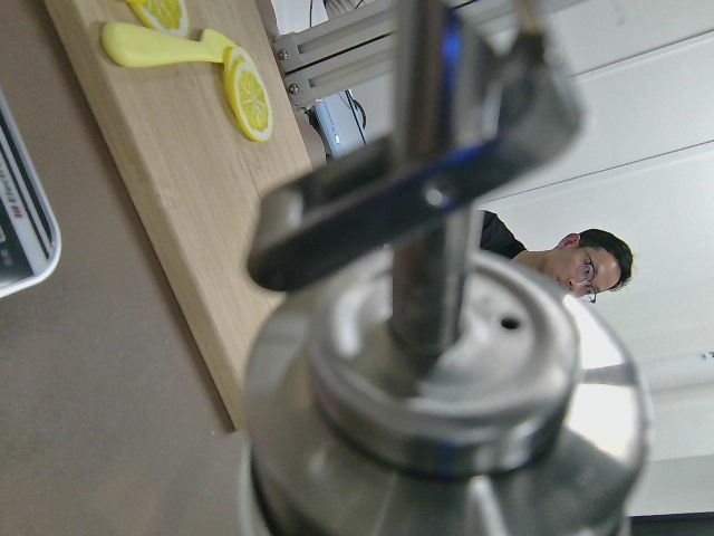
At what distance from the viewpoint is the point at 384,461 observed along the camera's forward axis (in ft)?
0.307

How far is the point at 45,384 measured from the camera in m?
0.200

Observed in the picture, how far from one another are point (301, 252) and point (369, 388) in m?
0.030

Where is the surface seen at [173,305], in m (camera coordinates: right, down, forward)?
(-0.101, 0.021, 0.282)

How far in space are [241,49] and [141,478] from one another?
293mm

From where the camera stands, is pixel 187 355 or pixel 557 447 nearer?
pixel 557 447

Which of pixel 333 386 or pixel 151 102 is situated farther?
pixel 151 102

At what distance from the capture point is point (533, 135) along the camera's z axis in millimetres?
81

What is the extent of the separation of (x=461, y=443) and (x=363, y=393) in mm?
20

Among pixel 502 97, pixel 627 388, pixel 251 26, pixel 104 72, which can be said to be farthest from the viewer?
pixel 251 26

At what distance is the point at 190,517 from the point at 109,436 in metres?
0.067

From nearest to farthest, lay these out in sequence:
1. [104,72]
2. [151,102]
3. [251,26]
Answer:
[104,72]
[151,102]
[251,26]

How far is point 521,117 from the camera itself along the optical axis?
82 mm

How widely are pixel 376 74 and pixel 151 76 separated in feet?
0.849

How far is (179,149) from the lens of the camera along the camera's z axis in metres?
0.295

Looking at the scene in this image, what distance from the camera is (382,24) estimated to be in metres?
0.476

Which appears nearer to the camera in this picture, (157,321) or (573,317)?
(573,317)

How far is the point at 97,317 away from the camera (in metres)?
0.232

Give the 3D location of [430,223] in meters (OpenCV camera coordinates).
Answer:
(0.012, -0.007, 0.083)

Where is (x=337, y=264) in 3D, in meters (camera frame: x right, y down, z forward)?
(-0.004, 0.000, 0.087)

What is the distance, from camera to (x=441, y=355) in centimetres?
10.3

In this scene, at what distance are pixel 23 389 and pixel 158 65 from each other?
0.191 metres

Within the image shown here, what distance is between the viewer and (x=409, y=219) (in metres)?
0.082
